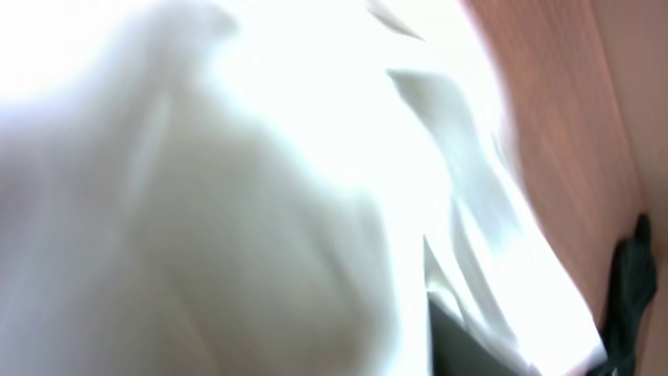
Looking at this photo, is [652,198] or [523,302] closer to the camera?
[523,302]

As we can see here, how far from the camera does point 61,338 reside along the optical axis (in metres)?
0.098

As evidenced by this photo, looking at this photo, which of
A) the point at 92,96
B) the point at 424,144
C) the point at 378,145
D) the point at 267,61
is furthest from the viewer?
the point at 424,144

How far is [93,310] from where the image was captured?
0.102 meters

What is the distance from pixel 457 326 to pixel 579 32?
15.11 inches

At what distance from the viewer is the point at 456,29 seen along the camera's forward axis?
0.677ft

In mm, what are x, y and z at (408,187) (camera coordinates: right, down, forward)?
(42, -1, 193)

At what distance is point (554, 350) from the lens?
0.375 m

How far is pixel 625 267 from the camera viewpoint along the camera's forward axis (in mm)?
507

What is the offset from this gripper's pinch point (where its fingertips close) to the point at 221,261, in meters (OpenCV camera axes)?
(-0.042, -0.006, 0.033)

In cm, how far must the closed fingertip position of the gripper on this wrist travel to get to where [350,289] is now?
7.9

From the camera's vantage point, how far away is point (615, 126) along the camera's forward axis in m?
0.440

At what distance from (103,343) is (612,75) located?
0.543m

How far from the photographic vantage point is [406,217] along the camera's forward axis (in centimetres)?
19.5

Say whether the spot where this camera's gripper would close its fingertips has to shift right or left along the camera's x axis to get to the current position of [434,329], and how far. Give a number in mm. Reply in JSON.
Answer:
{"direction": "right", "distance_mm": 27}

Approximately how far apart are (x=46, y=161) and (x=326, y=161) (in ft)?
0.321

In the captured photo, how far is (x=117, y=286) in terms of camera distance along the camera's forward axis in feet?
0.348

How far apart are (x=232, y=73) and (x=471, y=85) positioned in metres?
0.162

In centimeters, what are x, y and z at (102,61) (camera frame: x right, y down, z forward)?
(-6.9, -3.8, 10.0)

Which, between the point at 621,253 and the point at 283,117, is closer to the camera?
the point at 283,117

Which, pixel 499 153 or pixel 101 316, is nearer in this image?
pixel 101 316

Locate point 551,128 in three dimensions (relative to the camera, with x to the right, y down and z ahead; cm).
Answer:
(20.0, -5.5, 31.1)

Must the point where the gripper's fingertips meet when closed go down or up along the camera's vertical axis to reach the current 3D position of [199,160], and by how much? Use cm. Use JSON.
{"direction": "up", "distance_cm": 4.4}

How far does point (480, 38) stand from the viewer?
224 millimetres

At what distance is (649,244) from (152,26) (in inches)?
31.75

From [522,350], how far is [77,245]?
36.4 cm

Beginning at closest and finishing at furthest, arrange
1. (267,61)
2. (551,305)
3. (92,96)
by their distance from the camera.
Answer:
1. (92,96)
2. (267,61)
3. (551,305)
